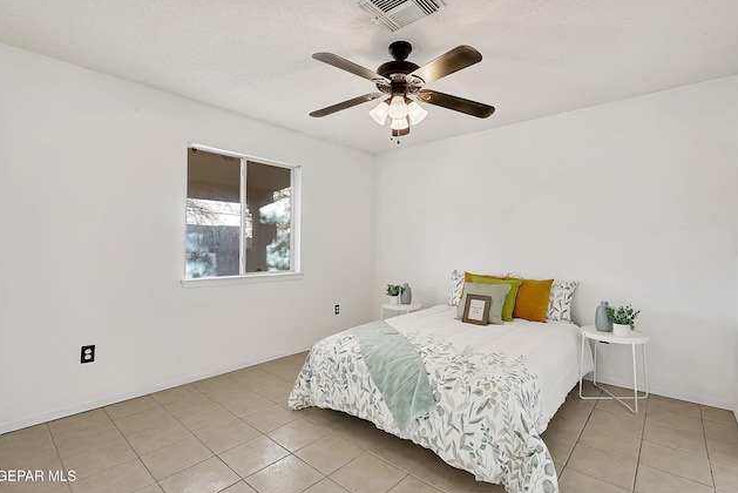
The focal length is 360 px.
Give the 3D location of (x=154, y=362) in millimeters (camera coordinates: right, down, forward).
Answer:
(-1757, 946, 2935)

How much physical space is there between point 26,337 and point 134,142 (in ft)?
5.07

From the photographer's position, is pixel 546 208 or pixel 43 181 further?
pixel 546 208

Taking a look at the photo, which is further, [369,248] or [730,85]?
[369,248]

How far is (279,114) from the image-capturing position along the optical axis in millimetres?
3436

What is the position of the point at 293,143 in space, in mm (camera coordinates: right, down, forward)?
(-826, -1132, 3960)

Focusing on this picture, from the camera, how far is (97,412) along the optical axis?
2.57m

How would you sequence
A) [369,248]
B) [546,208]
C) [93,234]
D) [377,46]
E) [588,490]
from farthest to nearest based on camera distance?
[369,248], [546,208], [93,234], [377,46], [588,490]

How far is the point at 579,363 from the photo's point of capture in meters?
2.76

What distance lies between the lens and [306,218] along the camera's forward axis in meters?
4.10

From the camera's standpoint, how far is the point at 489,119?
11.5 feet

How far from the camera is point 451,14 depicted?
6.34 feet

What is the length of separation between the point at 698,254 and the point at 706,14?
1.68m

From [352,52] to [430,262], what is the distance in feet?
8.58

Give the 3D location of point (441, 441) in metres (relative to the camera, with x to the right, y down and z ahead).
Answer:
(0.38, 1.01, 1.84)

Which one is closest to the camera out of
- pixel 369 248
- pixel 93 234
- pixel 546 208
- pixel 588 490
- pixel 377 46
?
pixel 588 490

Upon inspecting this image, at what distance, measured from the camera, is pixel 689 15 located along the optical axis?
195 cm

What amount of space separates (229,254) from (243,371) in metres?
1.14

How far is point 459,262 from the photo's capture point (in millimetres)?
4052

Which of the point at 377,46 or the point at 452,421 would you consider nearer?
the point at 452,421

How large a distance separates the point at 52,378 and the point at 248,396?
4.29 feet

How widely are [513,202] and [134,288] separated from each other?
3.52 meters

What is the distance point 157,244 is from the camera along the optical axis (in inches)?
117
